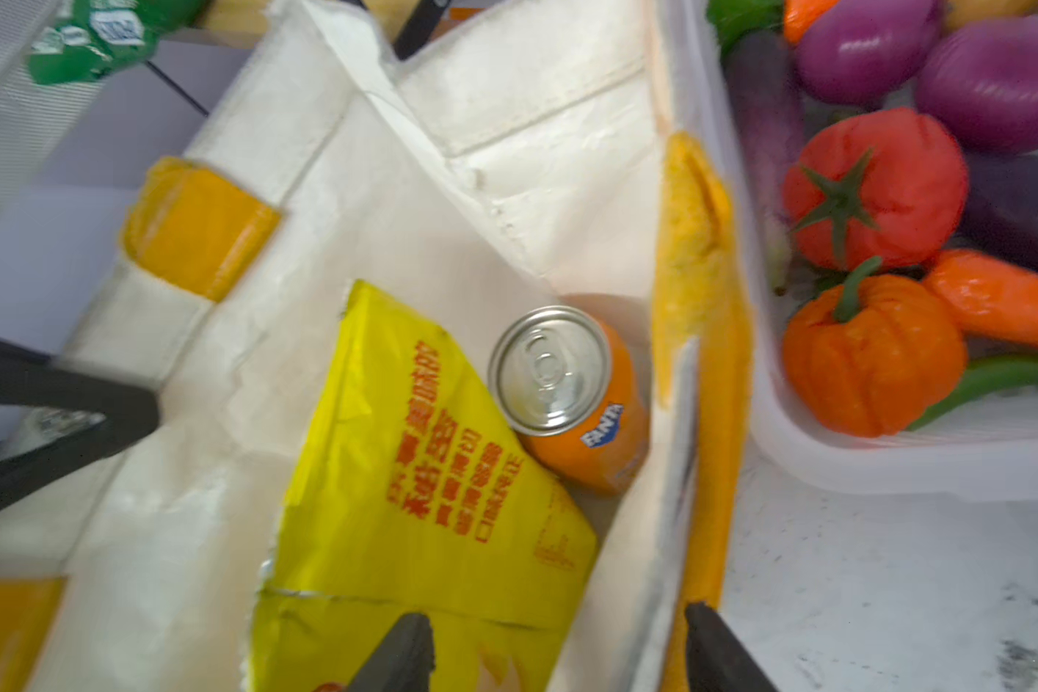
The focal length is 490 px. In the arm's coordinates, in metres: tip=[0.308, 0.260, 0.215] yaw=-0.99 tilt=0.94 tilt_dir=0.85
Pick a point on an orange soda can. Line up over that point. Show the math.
Orange soda can: pixel (561, 376)
Spot straight below the gripper: (670, 607)
Error right in the picture ≈ -0.022 m
Error up in the picture ≈ 0.083 m
Picture right, in the arm's axes = (cos(yaw), sin(yaw)) = (cos(-0.99), sin(-0.99)) = (0.549, -0.836)
Picture up, in the arm's axes = (-sin(yaw), cos(yaw)) = (0.836, 0.549)
Move = error right · picture right + error up · picture up = -0.022 · (0.549, -0.836) + 0.083 · (0.836, 0.549) = (0.057, 0.064) m
New position = tip + move = (0.308, 0.260) + (0.057, 0.064) = (0.365, 0.324) m
Distance to move = √(0.057² + 0.064²) = 0.086 m
Lined up to begin with (within 0.02 m)? 0.086 ≥ 0.02, so no
